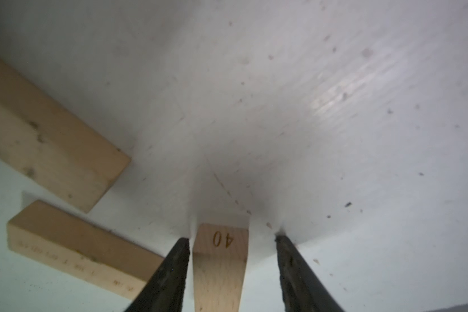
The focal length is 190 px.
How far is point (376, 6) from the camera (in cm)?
4.8
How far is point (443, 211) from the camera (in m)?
0.075
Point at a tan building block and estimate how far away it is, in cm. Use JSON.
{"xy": [219, 266], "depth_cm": 8.5}
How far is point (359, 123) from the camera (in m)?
0.062
